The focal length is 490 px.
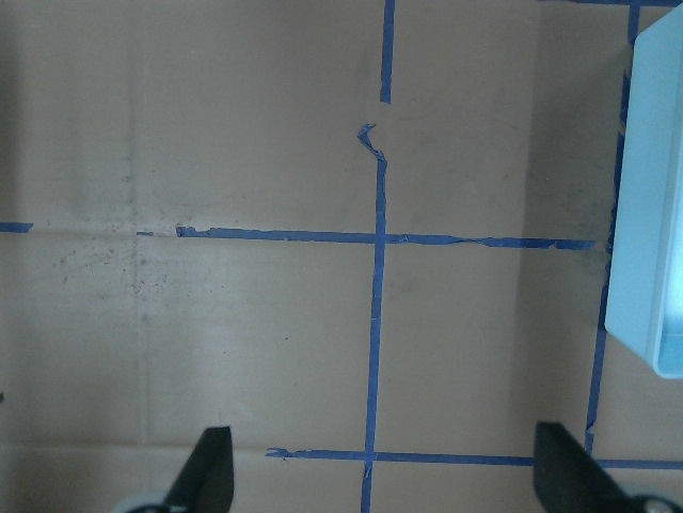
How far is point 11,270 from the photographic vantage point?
517 mm

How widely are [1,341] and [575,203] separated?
24.50 inches

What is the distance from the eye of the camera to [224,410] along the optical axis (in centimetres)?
53.7

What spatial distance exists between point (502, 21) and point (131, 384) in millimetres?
533

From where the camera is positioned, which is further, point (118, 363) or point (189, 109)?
point (118, 363)

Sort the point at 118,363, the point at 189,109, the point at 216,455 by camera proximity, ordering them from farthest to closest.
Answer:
1. the point at 118,363
2. the point at 189,109
3. the point at 216,455

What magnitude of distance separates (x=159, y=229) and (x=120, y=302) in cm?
9.1

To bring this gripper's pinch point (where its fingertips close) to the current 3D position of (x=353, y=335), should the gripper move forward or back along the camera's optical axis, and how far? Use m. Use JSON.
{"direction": "forward", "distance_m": 0.364}

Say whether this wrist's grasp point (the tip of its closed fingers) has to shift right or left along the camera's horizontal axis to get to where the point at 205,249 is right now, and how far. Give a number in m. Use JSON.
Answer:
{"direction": "left", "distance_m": 0.159}

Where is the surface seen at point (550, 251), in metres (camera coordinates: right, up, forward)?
(0.208, 0.001, 0.509)

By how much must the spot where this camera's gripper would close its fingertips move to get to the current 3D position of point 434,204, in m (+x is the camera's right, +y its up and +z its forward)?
(0.078, 0.109, 0.343)

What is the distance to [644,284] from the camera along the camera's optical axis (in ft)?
1.47

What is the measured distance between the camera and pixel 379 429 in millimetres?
538

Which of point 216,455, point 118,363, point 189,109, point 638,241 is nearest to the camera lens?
point 216,455

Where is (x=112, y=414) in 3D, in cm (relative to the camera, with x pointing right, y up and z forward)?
(-25.8, -17.6, 53.8)

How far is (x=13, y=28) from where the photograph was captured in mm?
482

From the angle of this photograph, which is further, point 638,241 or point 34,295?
point 34,295

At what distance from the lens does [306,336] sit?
52.4 centimetres

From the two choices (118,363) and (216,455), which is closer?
(216,455)

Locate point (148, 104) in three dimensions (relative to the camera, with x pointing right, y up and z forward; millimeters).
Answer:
(-198, 148, 491)

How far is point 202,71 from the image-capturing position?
19.14 inches

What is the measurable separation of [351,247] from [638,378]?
13.37 inches

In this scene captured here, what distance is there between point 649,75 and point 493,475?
43.5 cm

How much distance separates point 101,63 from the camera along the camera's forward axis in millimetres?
486

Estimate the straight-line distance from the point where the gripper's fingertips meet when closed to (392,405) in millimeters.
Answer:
390

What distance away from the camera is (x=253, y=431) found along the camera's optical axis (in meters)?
0.54

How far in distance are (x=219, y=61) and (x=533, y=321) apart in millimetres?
415
